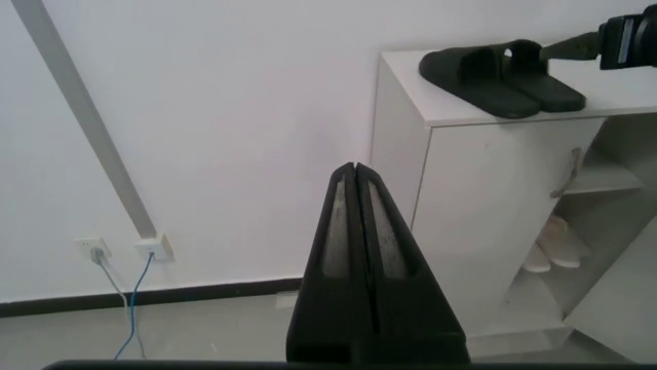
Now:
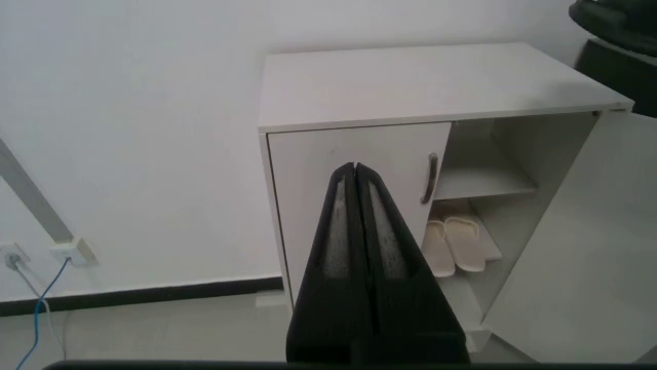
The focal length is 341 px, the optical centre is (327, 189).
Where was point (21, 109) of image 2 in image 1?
[133, 106]
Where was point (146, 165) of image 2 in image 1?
[240, 162]
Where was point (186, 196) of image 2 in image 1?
[273, 193]
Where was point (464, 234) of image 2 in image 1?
[552, 231]
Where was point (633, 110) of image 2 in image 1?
out of view
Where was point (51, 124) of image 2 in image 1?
[158, 121]
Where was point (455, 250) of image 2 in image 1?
[546, 246]
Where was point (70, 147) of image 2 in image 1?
[171, 143]
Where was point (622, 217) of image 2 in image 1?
out of view
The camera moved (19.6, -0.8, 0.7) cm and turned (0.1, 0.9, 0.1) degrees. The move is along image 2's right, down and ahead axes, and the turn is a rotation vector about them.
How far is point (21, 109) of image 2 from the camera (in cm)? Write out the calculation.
In image 1: (133, 106)
Lens distortion: small
Without the rotation = (133, 106) rotated by (-0.1, -0.9, -0.1) degrees = (126, 106)
Shift in x = 126 - 21 = 105 px
Pixels from centre = 126 - 327 = -201 px
Depth = (focal length * move right - pixels from centre * move ahead) / shift = (341 * 19.6 - (-201) * 0.7) / 105 = (6683.6 - (-140.7)) / 105 = 6824.3 / 105 = 65.0 cm
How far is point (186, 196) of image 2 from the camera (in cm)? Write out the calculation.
In image 1: (273, 193)
Lens distortion: small
Without the rotation = (273, 193) rotated by (-0.1, -0.9, -0.1) degrees = (268, 194)
Shift in x = 268 - 186 = 82 px
Pixels from centre = 268 - 327 = -59 px
Depth = (focal length * move right - pixels from centre * move ahead) / shift = (341 * 19.6 - (-59) * 0.7) / 82 = (6683.6 - (-41.3)) / 82 = 6724.9 / 82 = 82.0 cm
